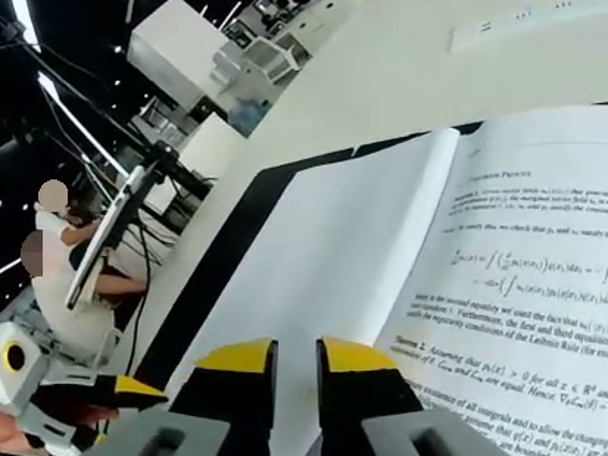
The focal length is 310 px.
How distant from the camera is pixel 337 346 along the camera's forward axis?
0.342 ft

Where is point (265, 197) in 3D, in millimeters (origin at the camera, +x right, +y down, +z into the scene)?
(-41, -32, 329)

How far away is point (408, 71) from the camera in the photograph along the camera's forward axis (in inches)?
10.37

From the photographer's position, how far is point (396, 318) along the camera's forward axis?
4.64 inches

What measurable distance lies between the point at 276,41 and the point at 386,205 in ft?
10.876

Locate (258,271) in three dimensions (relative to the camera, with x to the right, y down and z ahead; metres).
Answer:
(-0.036, 0.034, 0.241)

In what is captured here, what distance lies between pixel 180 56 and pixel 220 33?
0.762 m

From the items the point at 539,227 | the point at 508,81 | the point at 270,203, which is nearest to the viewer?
the point at 539,227

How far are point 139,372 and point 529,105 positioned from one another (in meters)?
0.439

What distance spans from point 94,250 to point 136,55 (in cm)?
475.0

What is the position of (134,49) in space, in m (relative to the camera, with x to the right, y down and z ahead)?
(-2.529, -2.650, 3.578)

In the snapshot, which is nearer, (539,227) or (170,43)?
(539,227)

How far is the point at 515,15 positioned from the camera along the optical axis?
17.7 cm

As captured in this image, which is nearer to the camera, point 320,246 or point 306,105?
point 320,246

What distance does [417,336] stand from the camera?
105 mm

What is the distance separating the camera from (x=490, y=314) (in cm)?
8.8

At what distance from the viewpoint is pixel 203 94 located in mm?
3855

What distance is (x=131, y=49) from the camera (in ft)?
11.778

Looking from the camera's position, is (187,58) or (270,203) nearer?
(270,203)

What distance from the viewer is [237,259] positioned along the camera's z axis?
0.943 feet

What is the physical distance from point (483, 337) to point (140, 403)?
0.273 m

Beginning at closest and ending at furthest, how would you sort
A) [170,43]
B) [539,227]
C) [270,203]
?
[539,227], [270,203], [170,43]

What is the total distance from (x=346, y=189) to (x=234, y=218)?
0.187 meters
